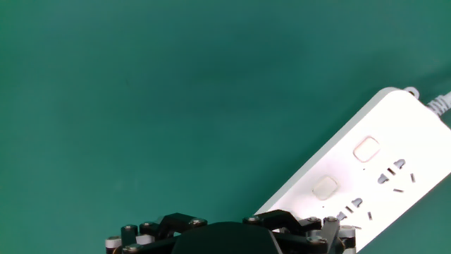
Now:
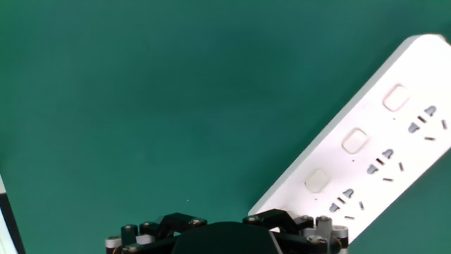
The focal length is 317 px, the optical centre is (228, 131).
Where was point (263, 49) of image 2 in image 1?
[242, 90]
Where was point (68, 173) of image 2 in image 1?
[49, 197]
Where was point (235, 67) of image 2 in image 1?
[214, 105]
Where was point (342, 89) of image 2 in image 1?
[317, 133]
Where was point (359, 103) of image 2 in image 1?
[330, 152]
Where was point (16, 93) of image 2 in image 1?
[2, 117]
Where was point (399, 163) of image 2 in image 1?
[368, 212]
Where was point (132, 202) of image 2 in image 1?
[110, 229]
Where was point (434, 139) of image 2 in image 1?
[402, 191]
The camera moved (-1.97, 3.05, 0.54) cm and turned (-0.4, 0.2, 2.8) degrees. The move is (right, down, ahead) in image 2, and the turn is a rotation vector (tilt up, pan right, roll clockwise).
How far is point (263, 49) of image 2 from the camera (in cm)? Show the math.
Match in image 1: (242, 90)
Lens distortion: small
With the camera's turn undone = (242, 90) rotated by (0.4, -0.2, -2.8) degrees = (239, 87)
Shift in y = 87 − 49 = 38 px
Pixels from centre = 87 − 131 = -44 px
Depth = (focal length × move down − pixels from centre × move ahead) ÷ shift = (317 × 3.05 − (-44) × 0.54) ÷ 38 = (966.85 − (-23.76)) ÷ 38 = 990.61 ÷ 38 = 26.1 cm
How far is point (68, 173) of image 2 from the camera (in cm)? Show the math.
Match in image 1: (49, 197)
Lens distortion: small
With the camera's turn undone = (49, 197) rotated by (0.4, -0.2, -2.8) degrees = (51, 204)
Shift in y = 204 − 173 = 31 px
Pixels from centre = 204 − 131 = 73 px
Depth = (focal length × move down − pixels from centre × move ahead) ÷ shift = (317 × 3.05 − 73 × 0.54) ÷ 31 = (966.85 − 39.42) ÷ 31 = 927.43 ÷ 31 = 29.9 cm
